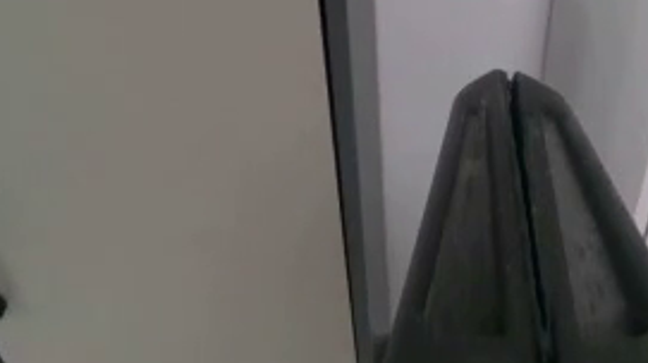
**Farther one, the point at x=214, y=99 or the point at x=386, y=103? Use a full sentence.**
For the point at x=214, y=99 versus the point at x=386, y=103, the deeper object is the point at x=386, y=103.

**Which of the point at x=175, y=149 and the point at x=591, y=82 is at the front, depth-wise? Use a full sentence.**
Of the point at x=175, y=149 and the point at x=591, y=82, the one in front from the camera's view is the point at x=175, y=149.

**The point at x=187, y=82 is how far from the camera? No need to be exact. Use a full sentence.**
The distance from the camera to the point at x=187, y=82 is 428 mm.

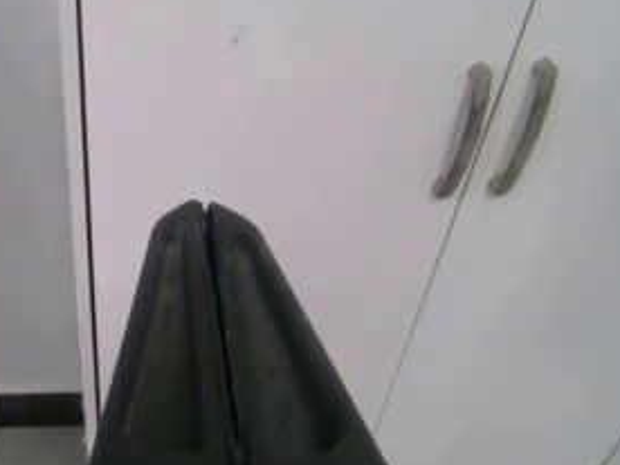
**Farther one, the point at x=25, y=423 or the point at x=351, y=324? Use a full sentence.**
For the point at x=25, y=423 versus the point at x=351, y=324, the deeper object is the point at x=25, y=423.

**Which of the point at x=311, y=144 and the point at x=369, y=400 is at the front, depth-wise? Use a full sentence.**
Of the point at x=311, y=144 and the point at x=369, y=400, the one in front from the camera's view is the point at x=311, y=144.

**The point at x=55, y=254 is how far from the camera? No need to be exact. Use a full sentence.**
The distance from the camera to the point at x=55, y=254 is 910 mm.

